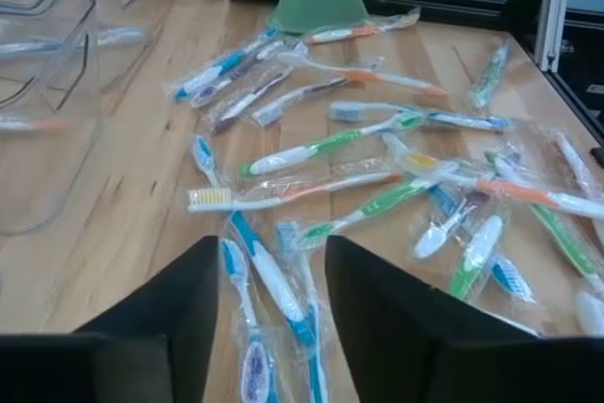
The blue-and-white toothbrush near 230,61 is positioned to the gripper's left.
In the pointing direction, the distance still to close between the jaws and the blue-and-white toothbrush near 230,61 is 370 millimeters.
